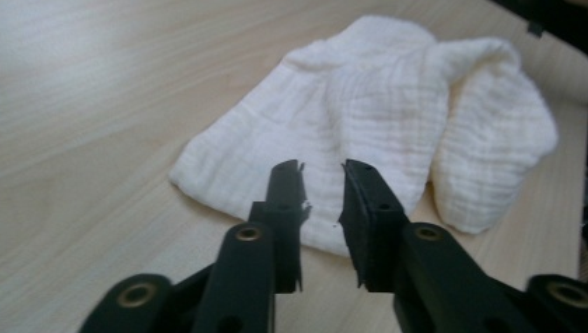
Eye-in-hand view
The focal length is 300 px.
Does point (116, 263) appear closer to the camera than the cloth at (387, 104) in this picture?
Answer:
Yes.
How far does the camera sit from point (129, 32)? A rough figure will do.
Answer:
21 centimetres.
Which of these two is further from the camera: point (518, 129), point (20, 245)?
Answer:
Point (518, 129).
